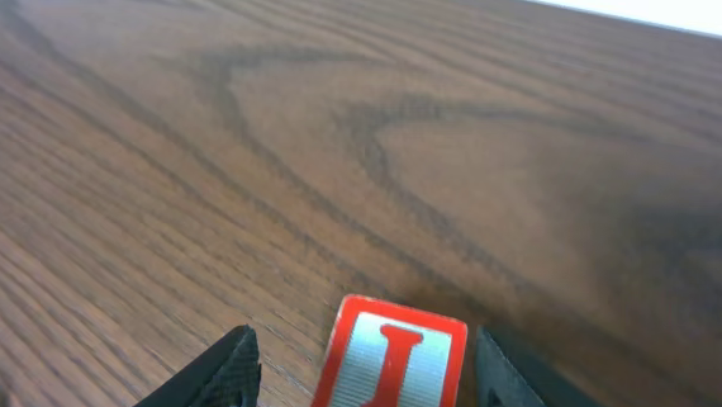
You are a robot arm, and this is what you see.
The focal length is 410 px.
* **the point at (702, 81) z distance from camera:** 15.5cm
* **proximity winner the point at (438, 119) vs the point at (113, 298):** the point at (113, 298)
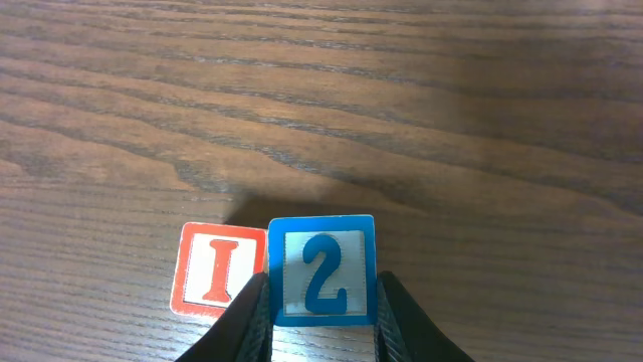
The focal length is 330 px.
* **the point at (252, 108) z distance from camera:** 14.8cm
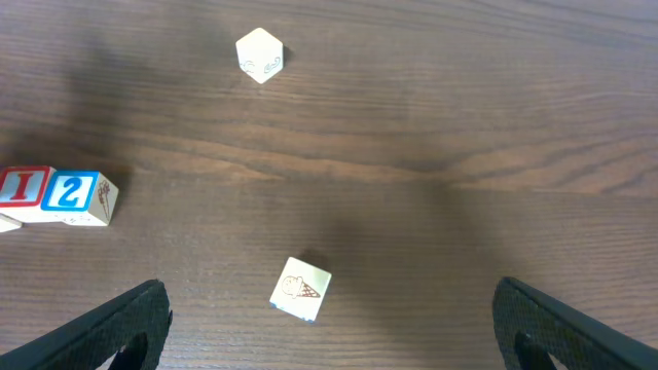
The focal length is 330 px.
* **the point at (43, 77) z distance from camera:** 29.0cm
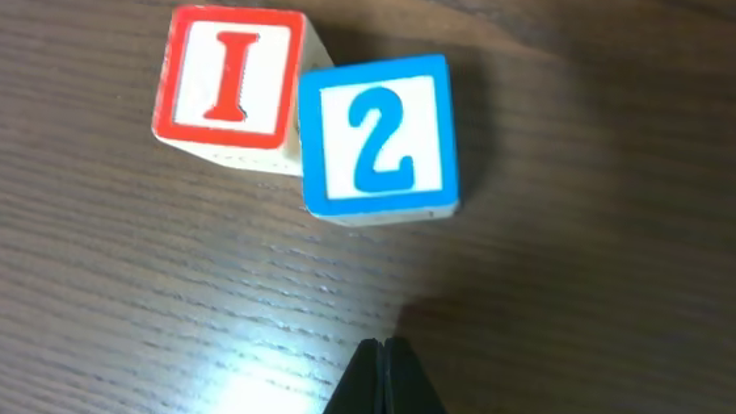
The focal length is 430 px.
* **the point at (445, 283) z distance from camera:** 10.7cm
